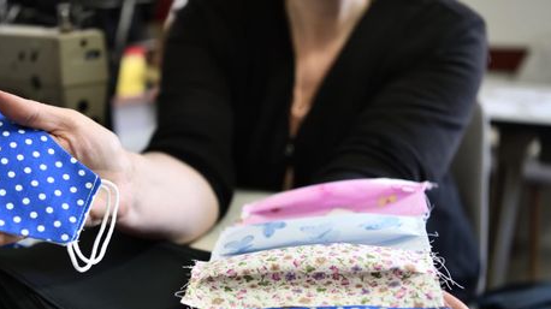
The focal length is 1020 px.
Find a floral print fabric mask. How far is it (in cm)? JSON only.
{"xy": [317, 279], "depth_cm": 72.6}
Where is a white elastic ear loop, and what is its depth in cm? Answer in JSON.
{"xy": [100, 233], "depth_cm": 76.6}
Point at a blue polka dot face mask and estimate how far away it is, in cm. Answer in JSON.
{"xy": [21, 186], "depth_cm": 71.6}
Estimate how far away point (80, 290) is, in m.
0.769
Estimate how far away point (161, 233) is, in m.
0.893
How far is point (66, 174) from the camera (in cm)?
72.8
